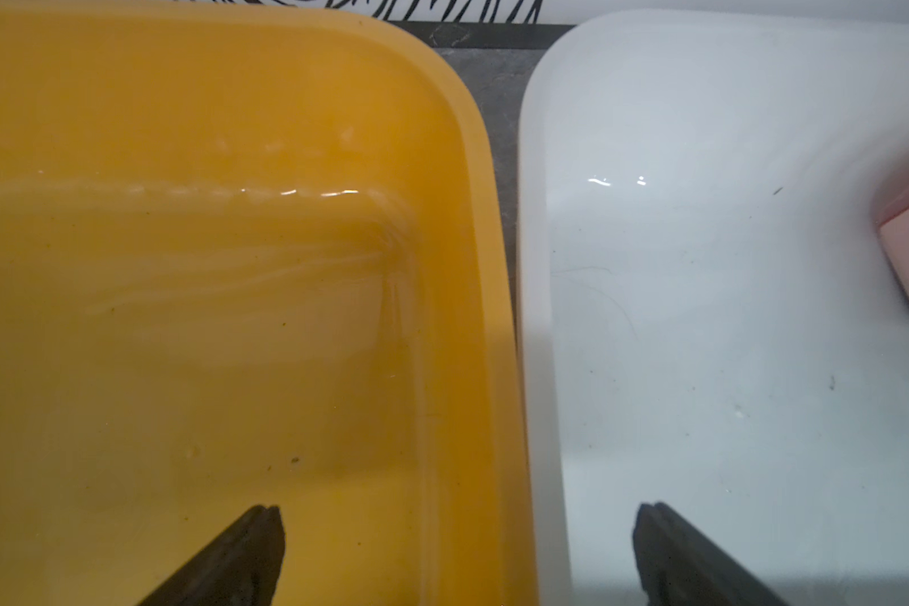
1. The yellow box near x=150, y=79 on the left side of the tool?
Yes
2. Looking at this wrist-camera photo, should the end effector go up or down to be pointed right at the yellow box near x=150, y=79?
Up
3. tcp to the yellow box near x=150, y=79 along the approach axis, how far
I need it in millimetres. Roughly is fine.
Approx. 84 millimeters
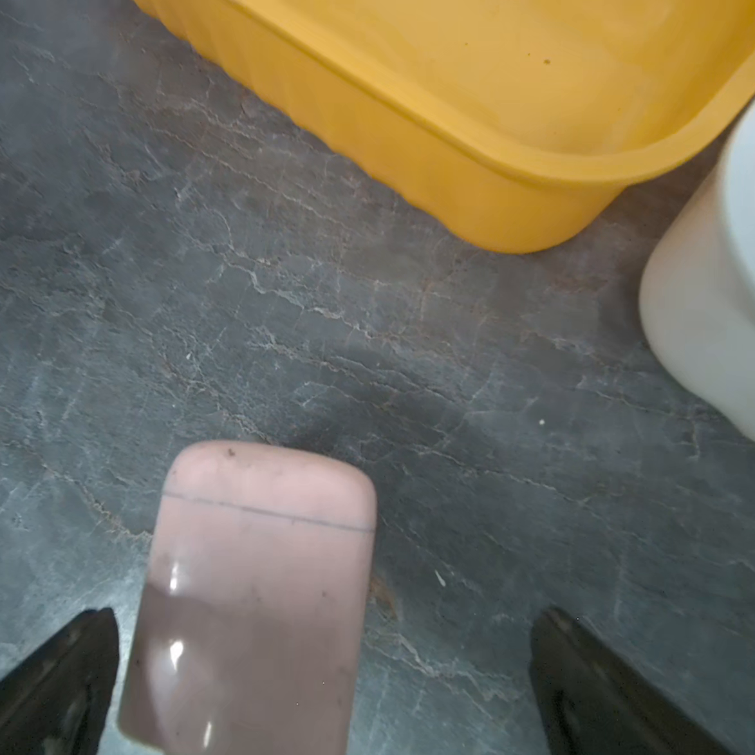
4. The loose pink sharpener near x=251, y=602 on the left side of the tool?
Yes
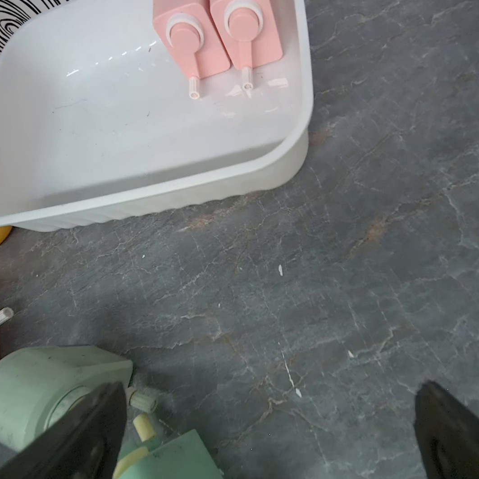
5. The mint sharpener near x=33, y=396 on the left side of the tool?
Yes
